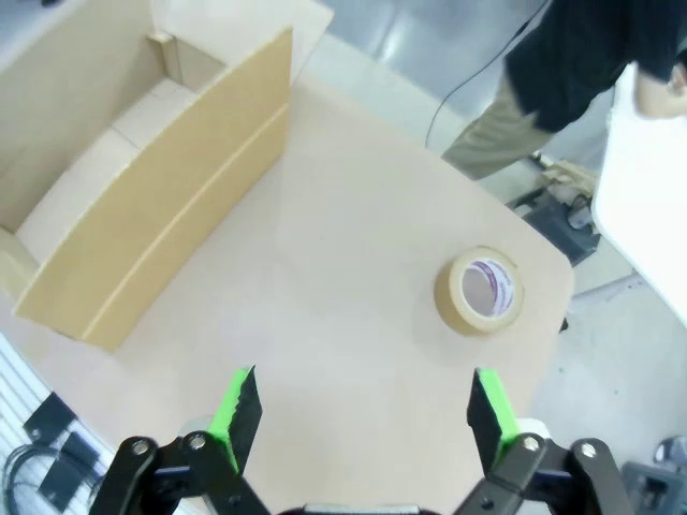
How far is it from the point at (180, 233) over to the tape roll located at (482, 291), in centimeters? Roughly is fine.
40 cm
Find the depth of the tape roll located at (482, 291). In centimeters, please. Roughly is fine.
53 cm
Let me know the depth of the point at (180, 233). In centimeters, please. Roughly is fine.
39 cm
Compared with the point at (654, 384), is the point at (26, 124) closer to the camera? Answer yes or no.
yes
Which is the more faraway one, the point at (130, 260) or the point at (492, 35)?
the point at (492, 35)
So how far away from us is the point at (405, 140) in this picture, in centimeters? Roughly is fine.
57 cm
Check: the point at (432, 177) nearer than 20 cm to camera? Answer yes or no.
no
